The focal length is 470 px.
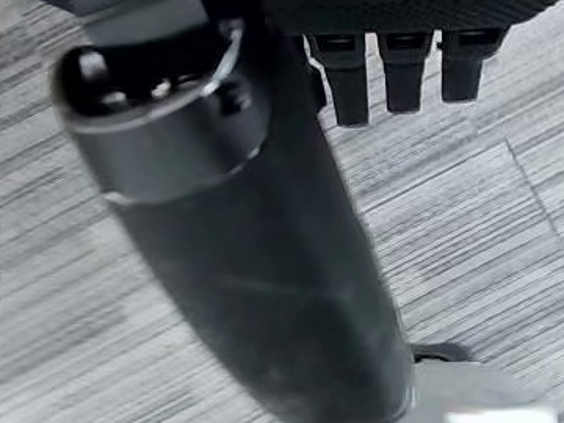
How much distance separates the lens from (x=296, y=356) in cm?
8.6

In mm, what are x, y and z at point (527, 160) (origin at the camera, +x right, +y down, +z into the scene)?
(298, -61, 538)

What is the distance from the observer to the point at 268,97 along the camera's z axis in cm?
6.3

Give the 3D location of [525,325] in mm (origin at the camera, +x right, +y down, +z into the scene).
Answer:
(293, 138, 551)

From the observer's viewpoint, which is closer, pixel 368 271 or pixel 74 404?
pixel 368 271

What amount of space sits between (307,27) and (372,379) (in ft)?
0.225

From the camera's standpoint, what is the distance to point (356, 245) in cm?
8.5

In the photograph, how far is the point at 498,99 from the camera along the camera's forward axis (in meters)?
0.537

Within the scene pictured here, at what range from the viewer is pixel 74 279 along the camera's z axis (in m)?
0.640

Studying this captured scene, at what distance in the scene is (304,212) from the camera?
7.3 cm

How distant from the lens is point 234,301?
76mm

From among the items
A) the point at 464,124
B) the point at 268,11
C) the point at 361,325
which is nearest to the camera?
the point at 268,11

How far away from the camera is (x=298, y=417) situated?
0.097 m

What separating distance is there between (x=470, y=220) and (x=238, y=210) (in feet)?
1.778

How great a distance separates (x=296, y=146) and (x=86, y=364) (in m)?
0.650

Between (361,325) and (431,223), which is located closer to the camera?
(361,325)

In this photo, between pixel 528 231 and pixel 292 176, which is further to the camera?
pixel 528 231

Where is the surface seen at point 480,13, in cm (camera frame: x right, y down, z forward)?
(2.9, -2.9, 6.5)

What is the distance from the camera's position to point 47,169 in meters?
0.634

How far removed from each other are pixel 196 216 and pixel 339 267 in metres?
0.027

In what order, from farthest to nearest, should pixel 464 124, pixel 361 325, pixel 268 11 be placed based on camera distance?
pixel 464 124 → pixel 361 325 → pixel 268 11

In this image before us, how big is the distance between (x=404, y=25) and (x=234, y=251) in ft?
0.144
